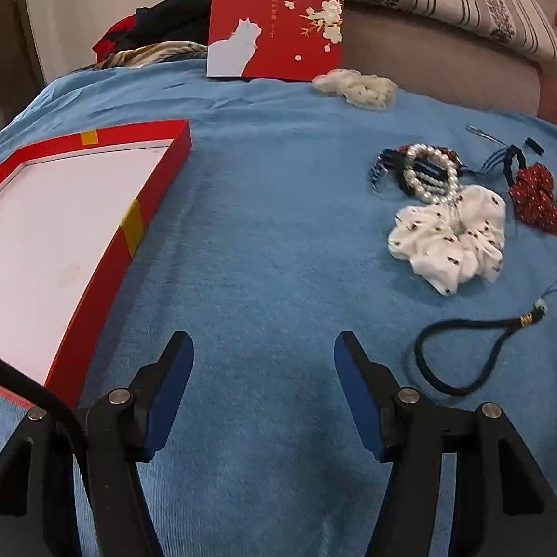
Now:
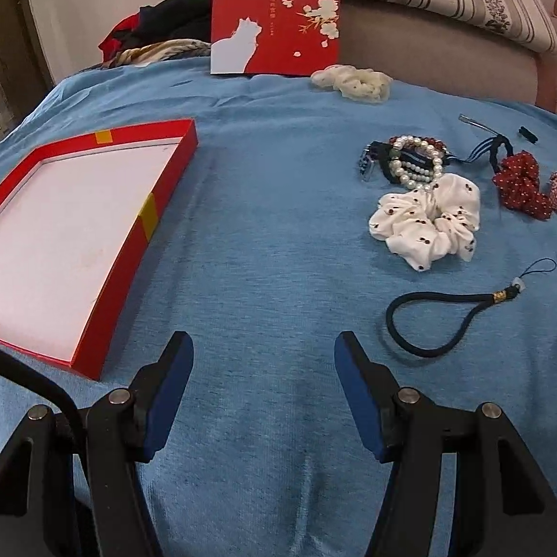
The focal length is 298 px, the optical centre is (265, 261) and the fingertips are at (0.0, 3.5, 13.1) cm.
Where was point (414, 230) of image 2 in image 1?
[441, 248]
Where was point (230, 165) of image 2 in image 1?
[227, 171]
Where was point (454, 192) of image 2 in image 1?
[481, 206]
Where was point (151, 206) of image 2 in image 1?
[135, 215]
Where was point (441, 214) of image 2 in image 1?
[466, 230]
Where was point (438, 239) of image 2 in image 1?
[465, 258]
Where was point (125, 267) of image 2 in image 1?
[105, 282]
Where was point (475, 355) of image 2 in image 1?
[504, 388]
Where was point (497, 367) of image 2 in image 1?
[526, 398]
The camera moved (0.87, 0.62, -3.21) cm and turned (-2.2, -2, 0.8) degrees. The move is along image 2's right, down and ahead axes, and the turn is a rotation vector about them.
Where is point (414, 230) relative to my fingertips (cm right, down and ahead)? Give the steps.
In image 1: (441, 248)
Lens distortion: too large to triangulate
Depth ≈ 18.5 cm
Right of the camera ≈ 10.2 cm
Down from the camera ≈ -2.1 cm
Offset = (right, down, depth) - fingertips = (10.2, -2.1, 18.5) - (0.0, 3.5, 13.1) = (10.2, -5.6, 5.4) cm
Between the fingers? no
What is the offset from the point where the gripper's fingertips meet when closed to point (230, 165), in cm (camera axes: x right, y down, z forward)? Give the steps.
In image 1: (227, 171)
Lens distortion: small
Corrected for the turn = (227, 171) rotated by (2.2, 2, -0.8) degrees = (236, 159)
Shift in x = 236 - 230 = 6 px, too small to triangulate
Depth ≈ 27.9 cm
Right of the camera ≈ -3.4 cm
Down from the camera ≈ -9.3 cm
Offset = (right, down, depth) - fingertips = (-3.4, -9.3, 27.9) - (0.0, 3.5, 13.1) = (-3.4, -12.8, 14.8) cm
Between the fingers? no
